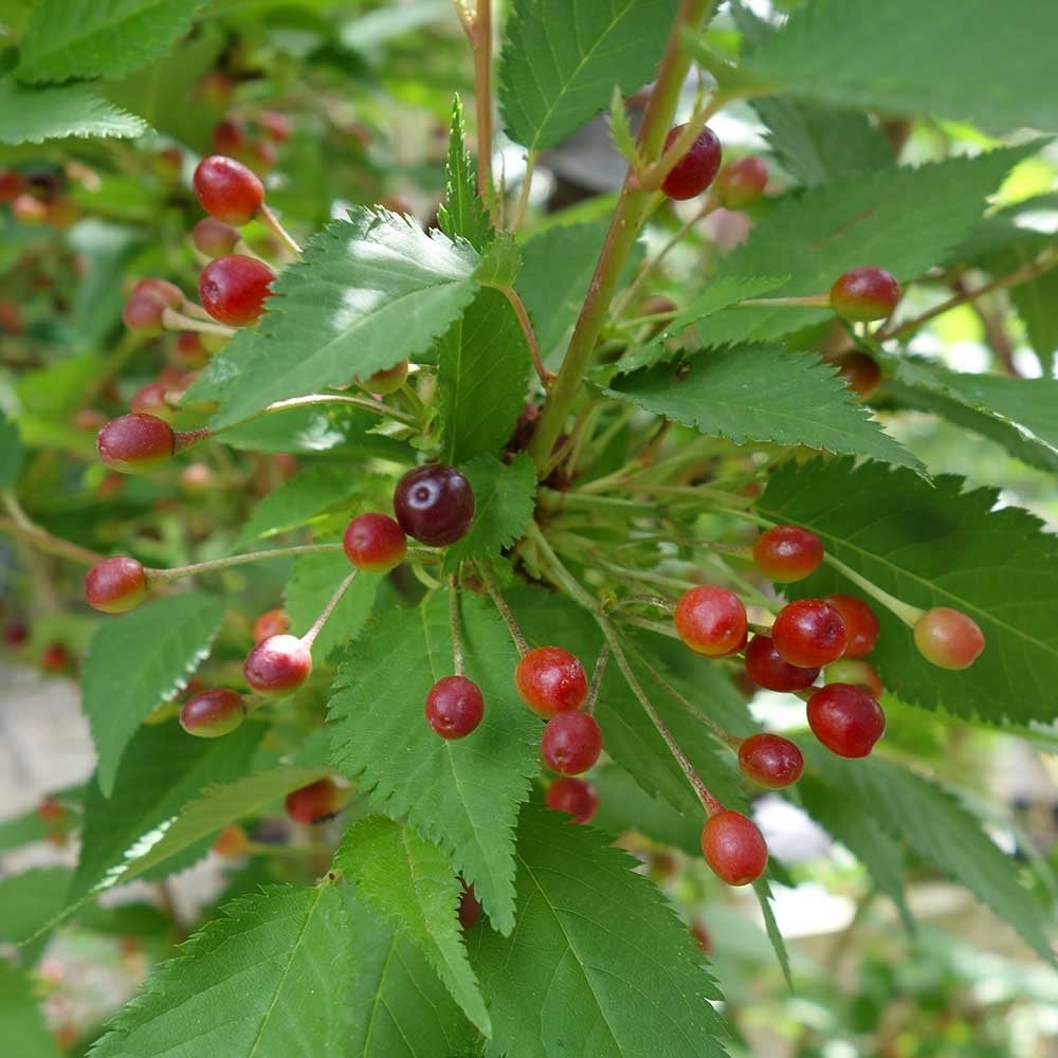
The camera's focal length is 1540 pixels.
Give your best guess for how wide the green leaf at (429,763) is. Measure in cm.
about 2.3 centimetres
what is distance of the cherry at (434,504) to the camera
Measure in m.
about 0.181 metres
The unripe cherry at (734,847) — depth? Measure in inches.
about 7.2 inches
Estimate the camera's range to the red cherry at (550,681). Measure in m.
about 0.182 metres
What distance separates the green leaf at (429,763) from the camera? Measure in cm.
about 18.2 centimetres
